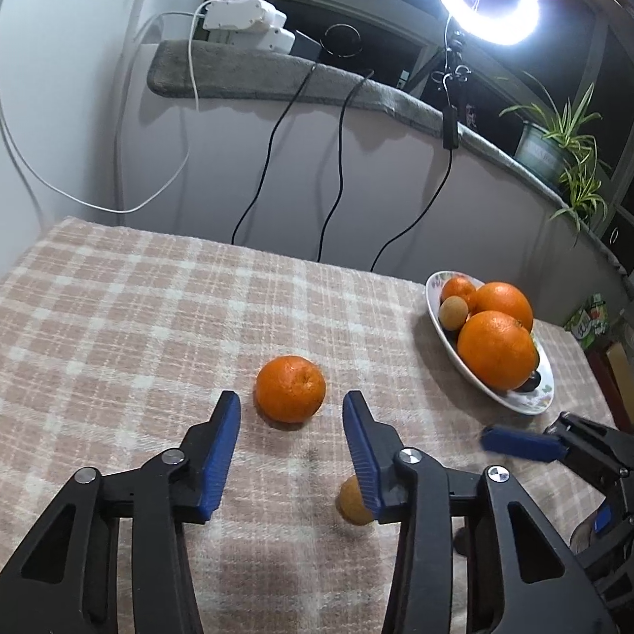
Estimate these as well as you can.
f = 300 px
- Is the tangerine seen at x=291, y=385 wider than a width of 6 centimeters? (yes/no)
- No.
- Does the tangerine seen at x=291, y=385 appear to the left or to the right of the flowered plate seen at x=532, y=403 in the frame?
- Left.
